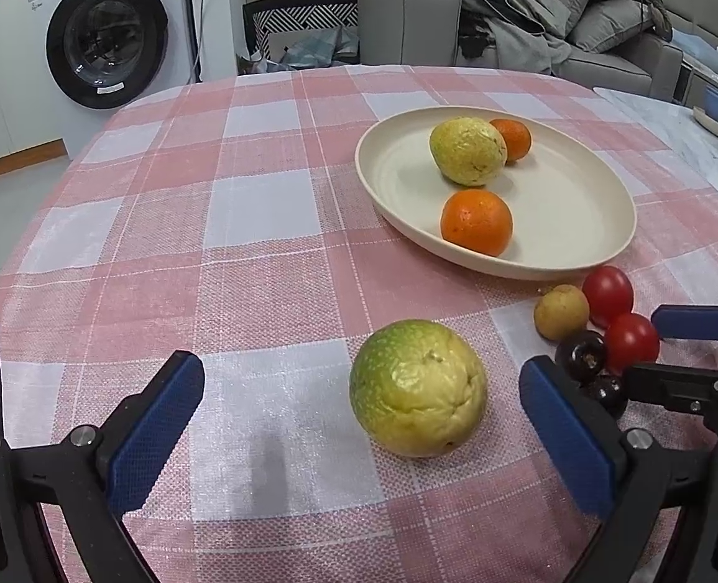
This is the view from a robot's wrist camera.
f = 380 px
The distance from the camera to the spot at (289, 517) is 122 mm.
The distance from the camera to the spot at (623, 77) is 1071 mm.
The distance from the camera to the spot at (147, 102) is 388 mm.
